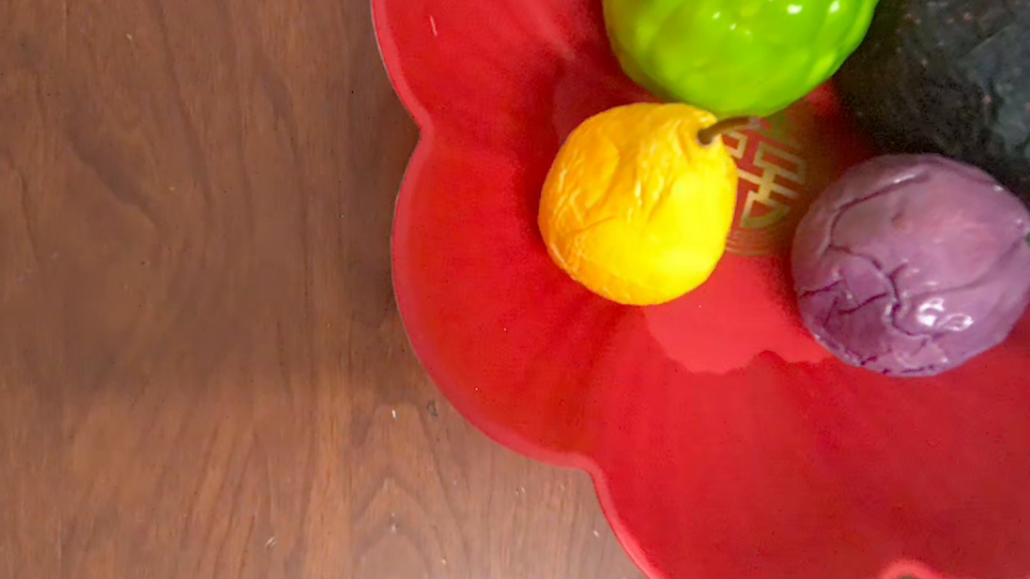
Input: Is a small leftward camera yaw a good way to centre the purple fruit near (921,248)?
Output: No.
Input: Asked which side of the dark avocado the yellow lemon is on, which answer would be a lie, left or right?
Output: Right.
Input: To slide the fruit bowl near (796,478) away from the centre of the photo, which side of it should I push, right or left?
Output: Left.
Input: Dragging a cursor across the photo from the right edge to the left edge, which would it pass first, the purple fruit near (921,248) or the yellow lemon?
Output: The purple fruit.
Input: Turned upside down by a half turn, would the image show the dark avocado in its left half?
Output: Yes.
